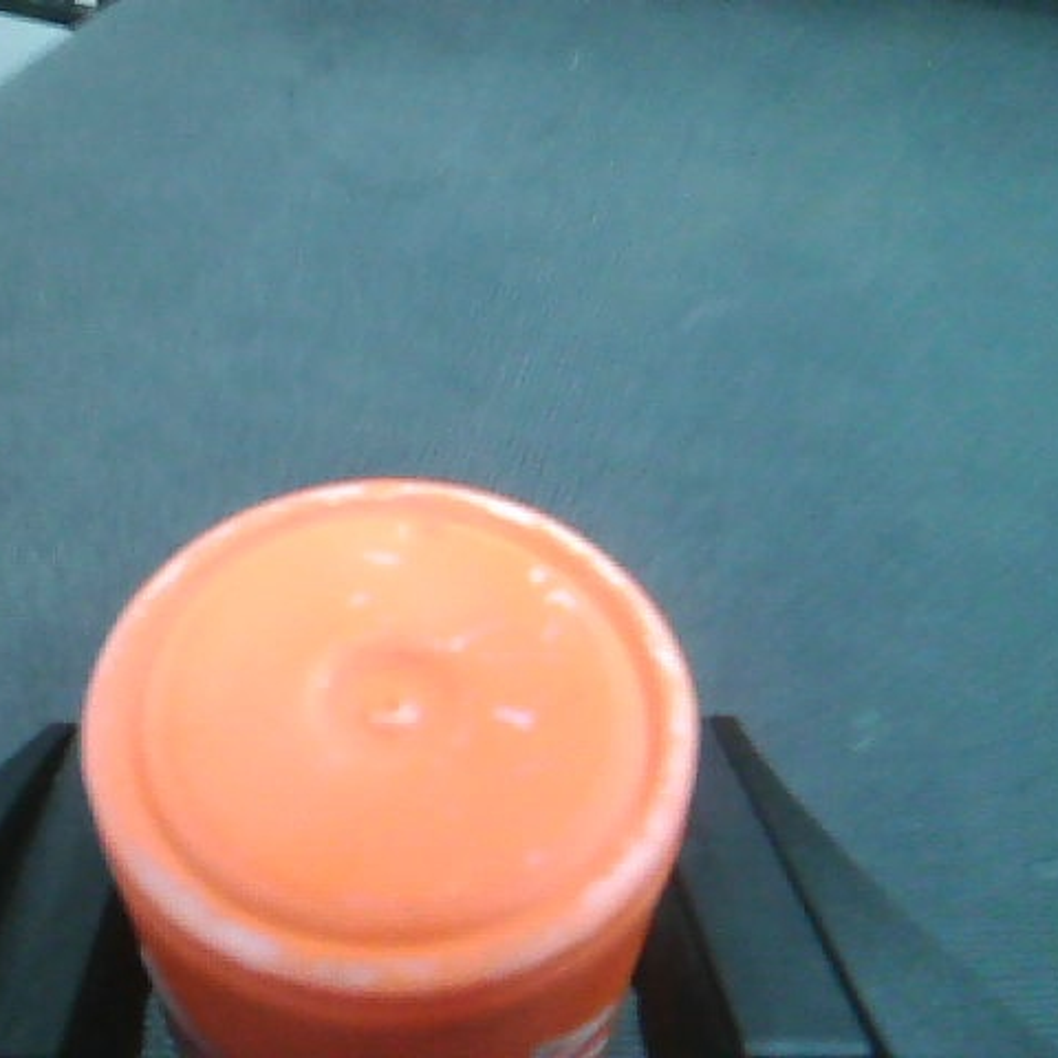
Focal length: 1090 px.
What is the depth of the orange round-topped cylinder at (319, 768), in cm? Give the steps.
True size ≈ 4.4 cm
Edge pixels: (82, 768), (697, 768)
Apparent size = 697 - 82 = 615 px
Depth = focal length * true size / apparent size = 1090 * 4.4 / 615 = 7.8 cm
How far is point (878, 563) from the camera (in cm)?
24.5
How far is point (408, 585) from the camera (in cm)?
8.9
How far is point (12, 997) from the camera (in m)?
0.07
